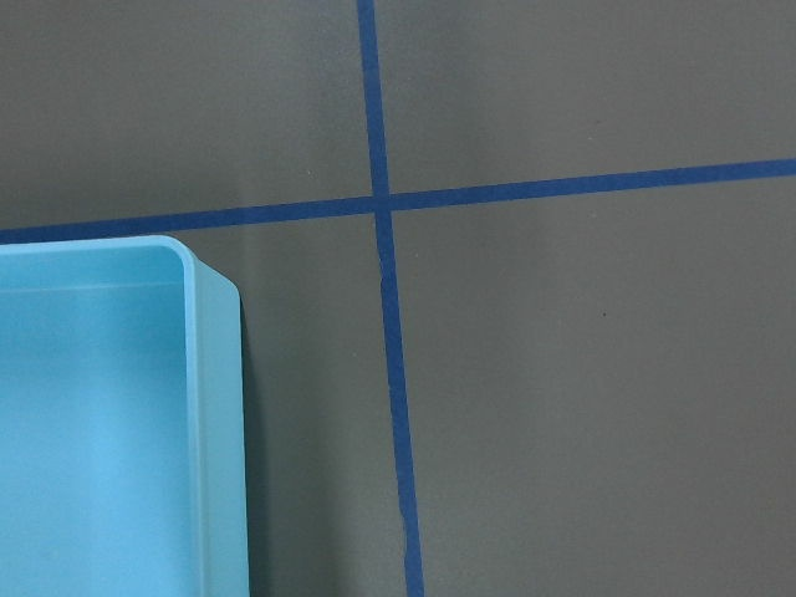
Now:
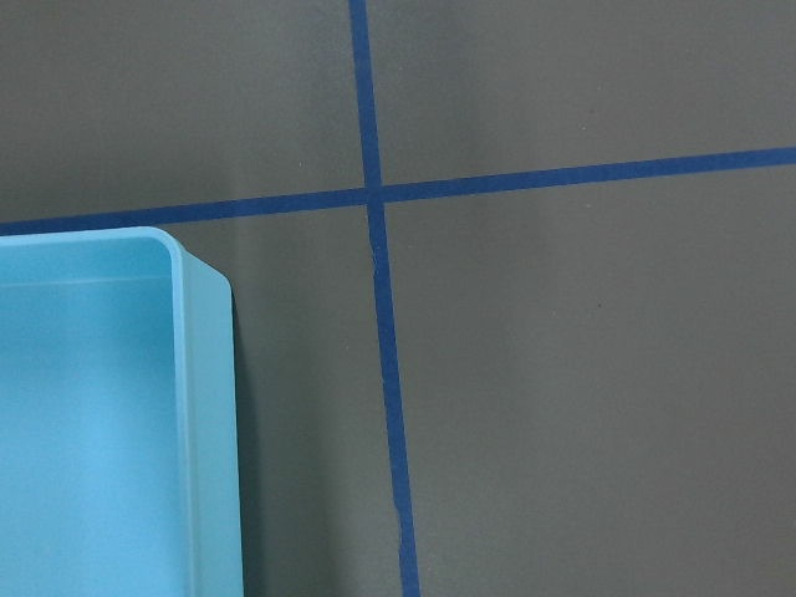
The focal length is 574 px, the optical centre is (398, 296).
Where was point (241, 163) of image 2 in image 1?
[250, 171]
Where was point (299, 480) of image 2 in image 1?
[305, 486]
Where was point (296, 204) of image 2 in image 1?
[304, 212]
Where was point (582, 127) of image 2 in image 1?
[589, 137]
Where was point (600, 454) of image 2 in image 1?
[605, 463]
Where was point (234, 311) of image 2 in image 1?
[242, 318]
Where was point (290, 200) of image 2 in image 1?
[298, 208]
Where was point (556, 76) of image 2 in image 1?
[563, 87]
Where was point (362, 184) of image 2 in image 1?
[370, 193]
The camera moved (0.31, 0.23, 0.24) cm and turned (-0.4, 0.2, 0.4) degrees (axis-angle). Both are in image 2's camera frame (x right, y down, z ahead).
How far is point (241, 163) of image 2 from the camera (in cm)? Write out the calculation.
In image 1: (250, 171)
Lens distortion: small
Without the rotation = (250, 171) rotated by (0.4, -0.2, -0.4) degrees = (247, 168)
Shift in x = 247 − 241 = 6 px, too small to triangulate
Depth ≈ 34.9 cm
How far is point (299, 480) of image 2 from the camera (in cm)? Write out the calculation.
In image 1: (305, 486)
Lens distortion: small
Without the rotation = (305, 486) rotated by (0.4, -0.2, -0.4) degrees = (304, 482)
Shift in x = 304 − 299 = 5 px, too small to triangulate
Depth ≈ 34.1 cm
